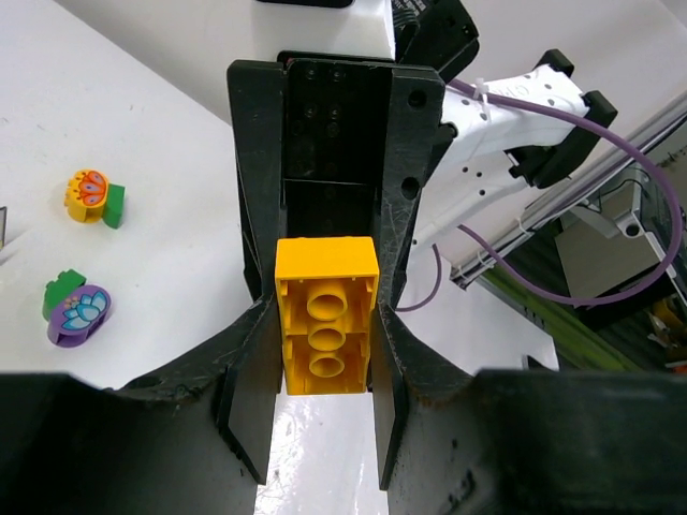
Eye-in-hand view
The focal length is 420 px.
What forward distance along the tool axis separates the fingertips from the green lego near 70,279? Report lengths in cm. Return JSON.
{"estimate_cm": 17.8}
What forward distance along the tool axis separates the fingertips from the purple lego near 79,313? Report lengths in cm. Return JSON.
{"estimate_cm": 14.3}
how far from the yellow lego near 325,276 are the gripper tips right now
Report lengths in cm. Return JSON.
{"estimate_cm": 2.6}
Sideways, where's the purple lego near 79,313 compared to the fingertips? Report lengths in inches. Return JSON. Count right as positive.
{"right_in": -10.3}
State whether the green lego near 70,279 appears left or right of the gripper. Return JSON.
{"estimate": "left"}
